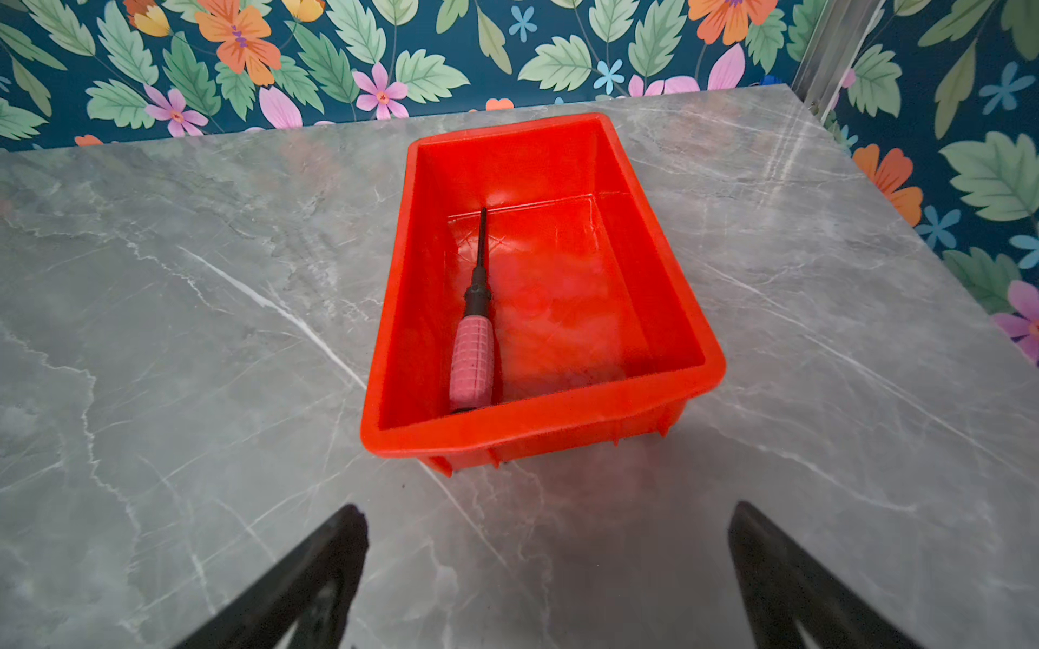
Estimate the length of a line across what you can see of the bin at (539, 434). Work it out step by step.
Real size ~ 13.1 cm
Edges: (381, 318), (677, 260)
Apparent size = sqrt((677 - 381)**2 + (318 - 260)**2) = 302 px
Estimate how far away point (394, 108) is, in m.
0.425
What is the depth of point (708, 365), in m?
0.130
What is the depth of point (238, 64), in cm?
39.3
